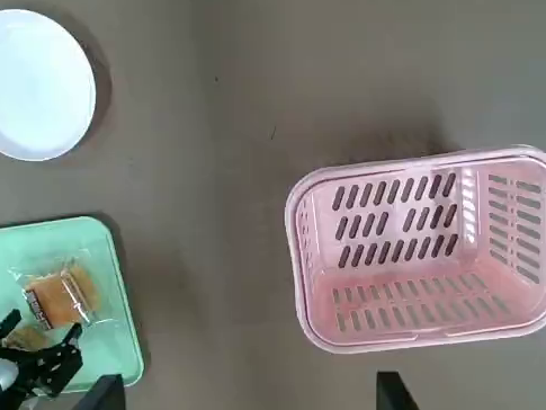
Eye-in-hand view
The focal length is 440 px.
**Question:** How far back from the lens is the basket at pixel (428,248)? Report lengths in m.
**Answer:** 0.585 m

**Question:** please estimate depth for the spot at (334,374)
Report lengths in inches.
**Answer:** 24.9 in

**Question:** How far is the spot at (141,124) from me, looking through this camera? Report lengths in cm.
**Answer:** 57.9 cm

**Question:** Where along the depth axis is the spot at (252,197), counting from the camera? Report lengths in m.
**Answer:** 0.589 m

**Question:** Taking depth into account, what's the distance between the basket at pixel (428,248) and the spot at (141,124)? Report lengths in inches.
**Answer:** 16.4 in

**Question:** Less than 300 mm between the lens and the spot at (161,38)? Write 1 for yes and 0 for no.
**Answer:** 0

